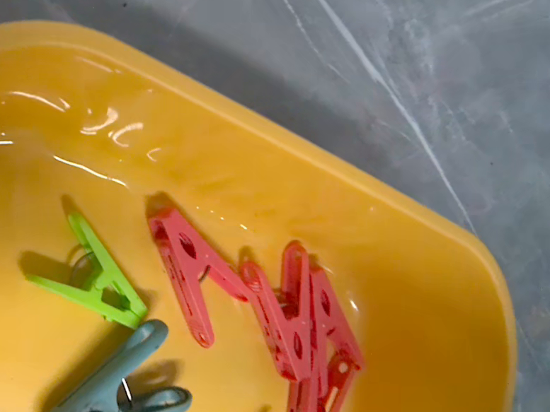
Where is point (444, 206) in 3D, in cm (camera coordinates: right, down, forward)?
(9.0, 0.1, 32.7)

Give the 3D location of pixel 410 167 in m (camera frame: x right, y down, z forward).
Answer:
(0.069, -0.020, 0.308)

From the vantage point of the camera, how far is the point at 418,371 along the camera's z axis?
0.754ft

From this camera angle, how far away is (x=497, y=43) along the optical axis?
1.201ft

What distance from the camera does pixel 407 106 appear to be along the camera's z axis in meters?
0.307

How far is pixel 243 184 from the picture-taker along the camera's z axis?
7.17 inches

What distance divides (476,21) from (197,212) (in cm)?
23.4

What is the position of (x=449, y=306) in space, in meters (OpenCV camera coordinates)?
(0.063, 0.038, 0.220)

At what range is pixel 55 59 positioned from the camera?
0.112 meters

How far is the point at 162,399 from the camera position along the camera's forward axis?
0.599ft

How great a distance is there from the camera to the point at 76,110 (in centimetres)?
14.2

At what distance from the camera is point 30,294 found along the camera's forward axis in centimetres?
15.6

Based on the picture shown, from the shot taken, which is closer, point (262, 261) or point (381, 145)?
point (262, 261)

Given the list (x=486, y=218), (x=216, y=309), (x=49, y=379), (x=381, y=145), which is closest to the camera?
(x=49, y=379)

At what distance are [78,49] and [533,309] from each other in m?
0.357

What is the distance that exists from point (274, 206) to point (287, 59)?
85 millimetres

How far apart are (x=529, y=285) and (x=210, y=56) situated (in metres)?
0.271

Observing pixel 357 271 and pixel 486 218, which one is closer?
pixel 357 271

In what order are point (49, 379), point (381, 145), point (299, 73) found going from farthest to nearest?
point (381, 145)
point (299, 73)
point (49, 379)

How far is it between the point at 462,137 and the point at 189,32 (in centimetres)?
19.3

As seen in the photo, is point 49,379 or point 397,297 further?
point 397,297

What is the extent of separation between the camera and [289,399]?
0.235 metres
